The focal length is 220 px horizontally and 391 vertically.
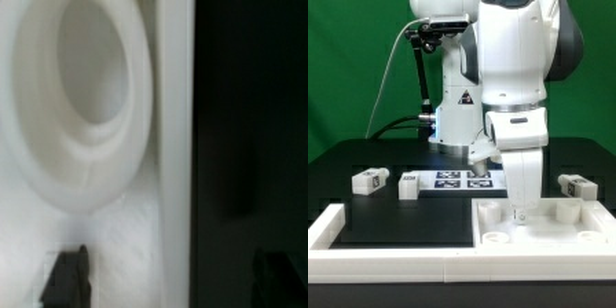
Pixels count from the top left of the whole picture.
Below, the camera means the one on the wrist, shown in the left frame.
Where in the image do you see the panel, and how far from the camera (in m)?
(124, 234), 0.088 m

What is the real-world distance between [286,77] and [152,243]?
63mm

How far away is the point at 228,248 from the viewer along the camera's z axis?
0.316 ft

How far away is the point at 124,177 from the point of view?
6.2cm

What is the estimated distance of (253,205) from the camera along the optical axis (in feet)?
0.30

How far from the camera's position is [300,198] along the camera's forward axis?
9.4 cm

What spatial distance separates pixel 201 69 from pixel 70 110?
0.151ft

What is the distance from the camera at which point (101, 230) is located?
0.284 ft

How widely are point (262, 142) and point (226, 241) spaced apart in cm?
2.8

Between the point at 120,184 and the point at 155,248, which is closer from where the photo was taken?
the point at 120,184

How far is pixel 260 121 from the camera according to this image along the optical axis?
0.08 m

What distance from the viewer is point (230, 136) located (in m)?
0.08

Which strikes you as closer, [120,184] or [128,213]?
[120,184]

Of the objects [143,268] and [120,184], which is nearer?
[120,184]

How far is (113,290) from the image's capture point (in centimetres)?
9.4

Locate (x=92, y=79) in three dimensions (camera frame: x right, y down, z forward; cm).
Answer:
(-2.1, -1.4, 7.3)

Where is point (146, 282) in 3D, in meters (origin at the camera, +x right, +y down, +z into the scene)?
(-0.004, 0.032, 0.094)
